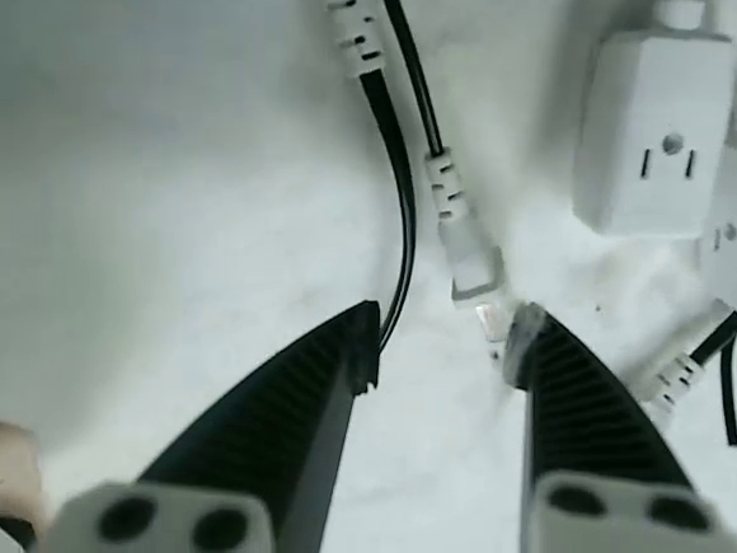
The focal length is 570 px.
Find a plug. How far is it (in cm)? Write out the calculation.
Position in the image: (662, 89)
Edges: (587, 104), (724, 132)
Span in pixels = √((724 − 587)² + (132 − 104)²) = 140 px
Actual span ≈ 3.3 cm
Distance = focal length × actual span / span in pixels = 570 × 3.3 / 140 = 13.4 cm
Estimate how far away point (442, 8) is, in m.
0.136
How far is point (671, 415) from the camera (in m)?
0.197
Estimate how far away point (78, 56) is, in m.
0.126
